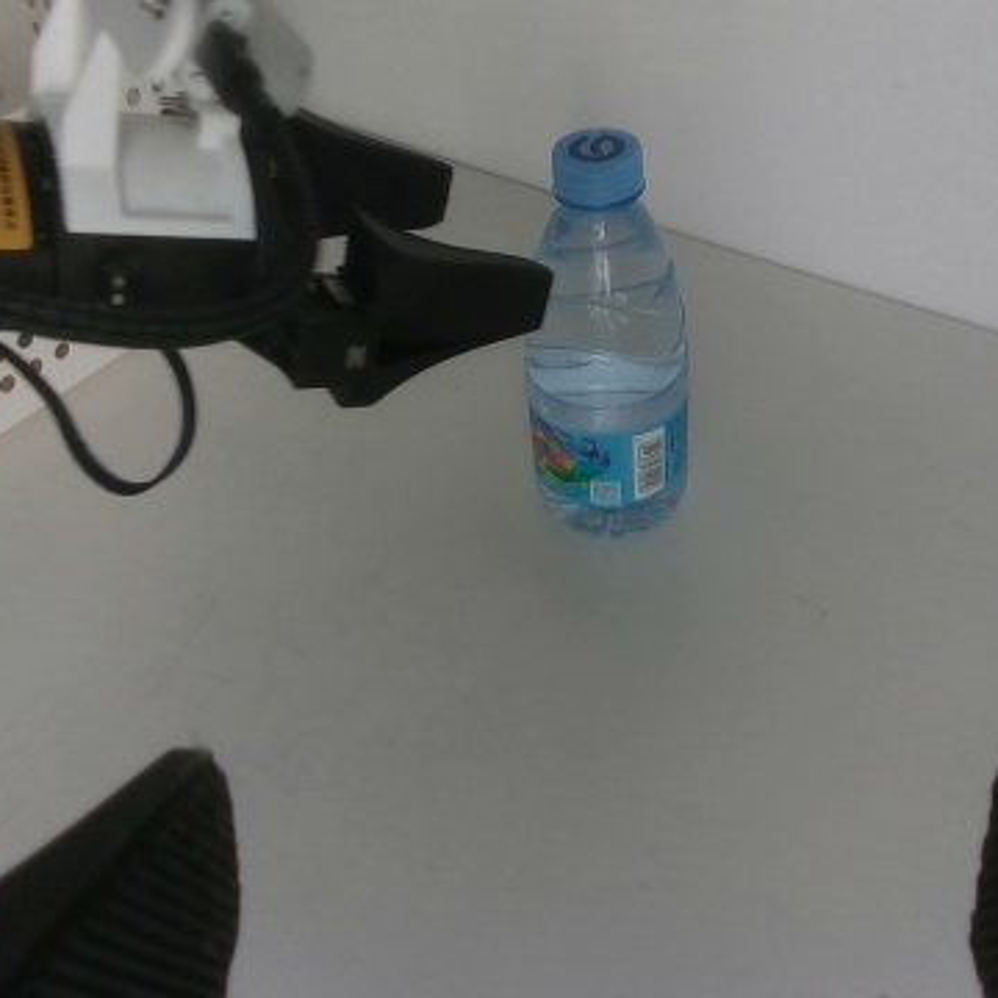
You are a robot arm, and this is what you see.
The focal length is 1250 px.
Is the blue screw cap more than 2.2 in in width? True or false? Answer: false
